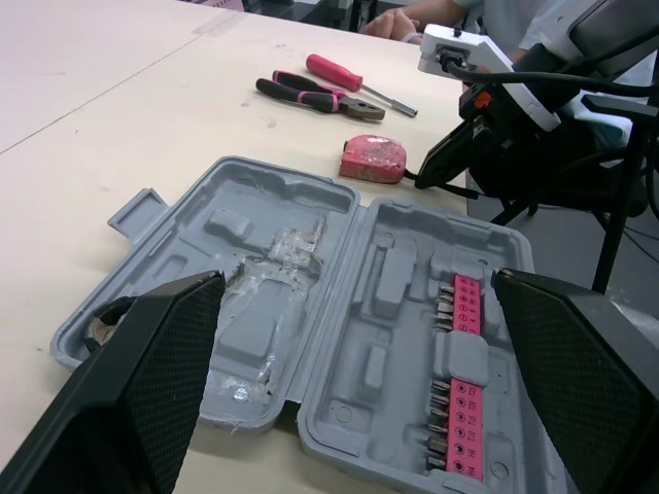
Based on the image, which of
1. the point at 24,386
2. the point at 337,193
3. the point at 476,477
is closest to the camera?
the point at 476,477

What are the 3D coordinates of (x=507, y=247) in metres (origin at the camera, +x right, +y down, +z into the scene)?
(0.132, -0.002, 0.295)

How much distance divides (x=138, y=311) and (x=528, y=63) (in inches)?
12.40

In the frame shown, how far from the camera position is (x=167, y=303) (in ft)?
0.240

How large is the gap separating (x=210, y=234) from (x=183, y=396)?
20.9 centimetres

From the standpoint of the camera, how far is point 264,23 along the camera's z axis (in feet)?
2.272

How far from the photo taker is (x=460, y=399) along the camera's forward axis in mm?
198

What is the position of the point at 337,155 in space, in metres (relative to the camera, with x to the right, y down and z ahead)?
(0.009, -0.091, 0.393)

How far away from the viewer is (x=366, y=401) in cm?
20.2

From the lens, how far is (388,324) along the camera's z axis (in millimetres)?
238

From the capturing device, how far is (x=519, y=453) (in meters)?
0.192

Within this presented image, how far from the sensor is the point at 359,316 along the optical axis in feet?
0.780

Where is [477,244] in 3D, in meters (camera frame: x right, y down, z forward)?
(0.112, -0.004, 0.301)

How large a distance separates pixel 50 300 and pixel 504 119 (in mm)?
324

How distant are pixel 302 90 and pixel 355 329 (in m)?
0.362

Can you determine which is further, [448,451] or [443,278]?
[443,278]

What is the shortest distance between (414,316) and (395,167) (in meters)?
0.164

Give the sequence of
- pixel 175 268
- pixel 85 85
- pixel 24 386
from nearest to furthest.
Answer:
pixel 24 386 → pixel 175 268 → pixel 85 85

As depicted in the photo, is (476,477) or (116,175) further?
(116,175)

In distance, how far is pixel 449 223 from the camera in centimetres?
30.2

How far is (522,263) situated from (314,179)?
16.6 centimetres

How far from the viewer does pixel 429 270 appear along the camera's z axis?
272 mm
